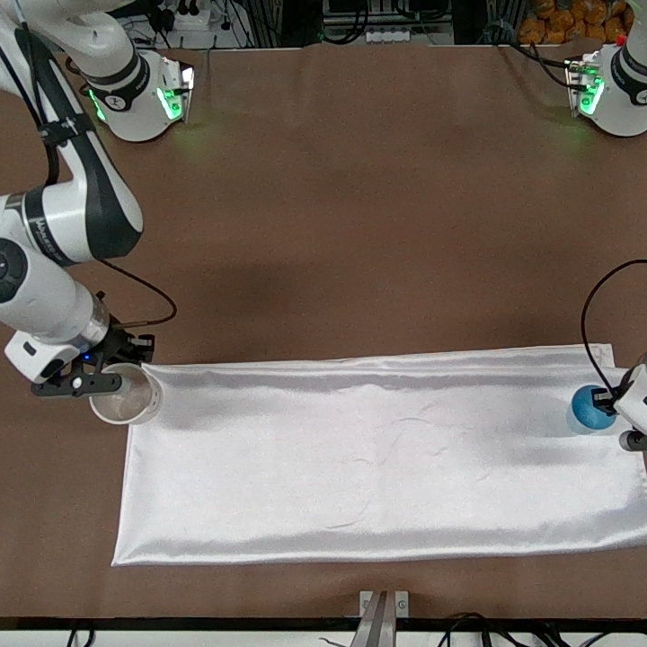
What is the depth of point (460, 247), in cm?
117.3
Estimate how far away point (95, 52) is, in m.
1.063
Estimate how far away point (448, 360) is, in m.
1.074
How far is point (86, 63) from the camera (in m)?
1.083
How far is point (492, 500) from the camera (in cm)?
99.8
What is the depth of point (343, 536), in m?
0.982
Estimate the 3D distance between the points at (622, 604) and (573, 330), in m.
0.467
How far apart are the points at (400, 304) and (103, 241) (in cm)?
58.7
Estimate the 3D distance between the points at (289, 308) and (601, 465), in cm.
62.8
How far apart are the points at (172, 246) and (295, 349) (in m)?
0.335
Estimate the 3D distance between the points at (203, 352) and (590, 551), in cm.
75.9
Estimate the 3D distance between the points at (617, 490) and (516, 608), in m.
0.259
